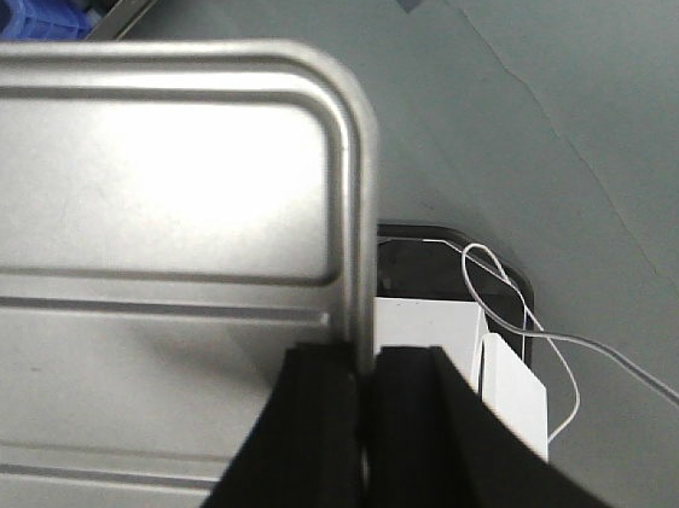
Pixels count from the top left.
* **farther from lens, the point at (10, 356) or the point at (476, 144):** the point at (476, 144)
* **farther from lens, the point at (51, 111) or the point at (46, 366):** the point at (46, 366)
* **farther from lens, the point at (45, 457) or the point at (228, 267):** the point at (45, 457)
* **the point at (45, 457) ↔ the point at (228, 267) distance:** 8 cm
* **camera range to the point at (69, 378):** 14 cm
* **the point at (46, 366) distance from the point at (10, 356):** 1 cm
